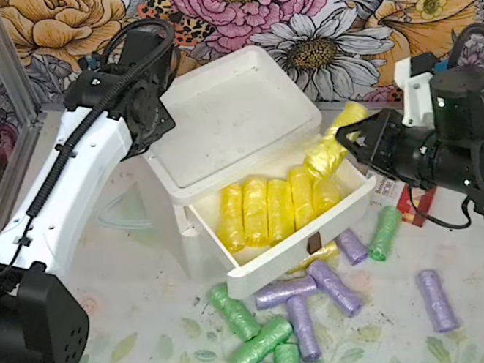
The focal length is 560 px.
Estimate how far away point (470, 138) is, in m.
0.52
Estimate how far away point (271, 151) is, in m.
0.84
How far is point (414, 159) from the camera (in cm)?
58.4
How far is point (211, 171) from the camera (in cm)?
81.4
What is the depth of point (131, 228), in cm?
103.5
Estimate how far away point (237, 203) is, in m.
0.85
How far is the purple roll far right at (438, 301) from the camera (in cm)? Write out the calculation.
Actual span ~ 10.8 cm
Edges: (425, 269), (451, 333)
Span in the image = sqrt((451 - 425)**2 + (333 - 269)**2) = 69 px
Depth = focal length * actual span / span in the image = 560 * 10.8 / 69 = 87.7 cm
